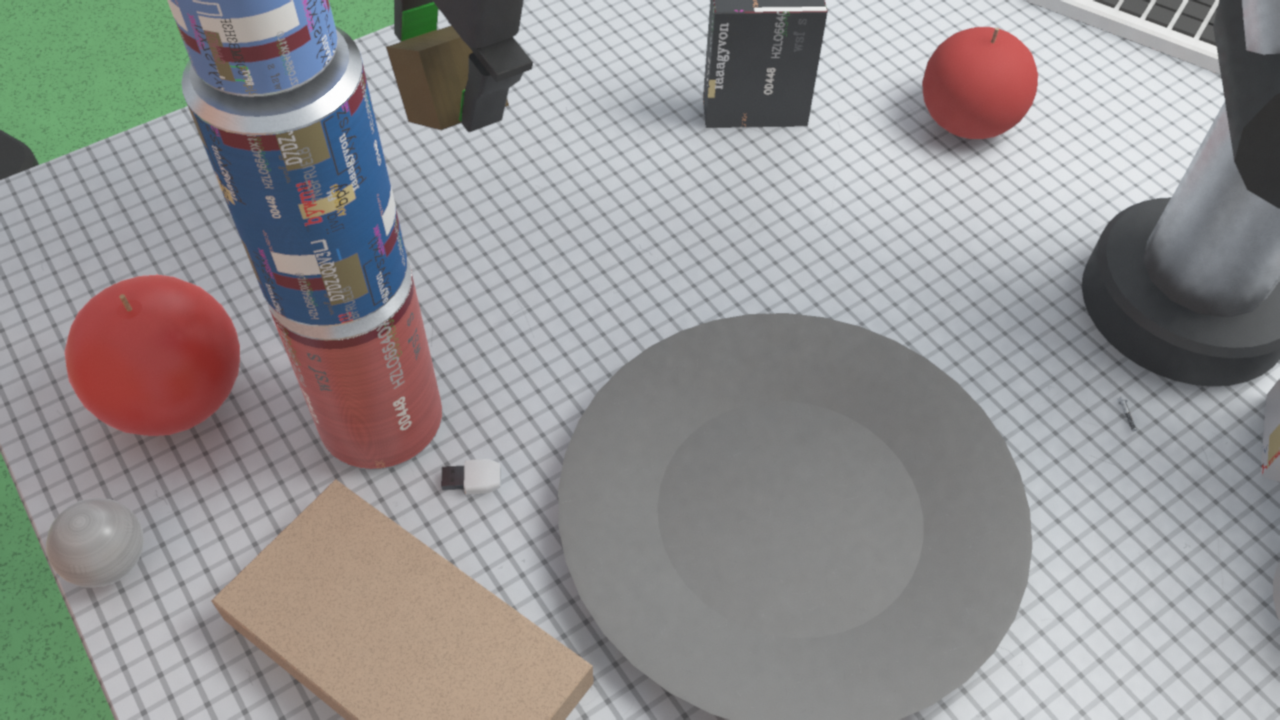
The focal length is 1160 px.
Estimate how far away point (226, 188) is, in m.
0.450
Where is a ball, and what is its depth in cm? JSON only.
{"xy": [94, 542], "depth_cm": 54.2}
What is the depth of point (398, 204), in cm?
72.1
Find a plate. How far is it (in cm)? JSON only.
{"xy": [794, 521], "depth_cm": 59.2}
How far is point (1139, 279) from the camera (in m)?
0.648
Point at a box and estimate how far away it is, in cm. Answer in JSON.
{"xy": [394, 624], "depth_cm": 53.6}
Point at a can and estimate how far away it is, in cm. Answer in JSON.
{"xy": [308, 190], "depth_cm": 44.2}
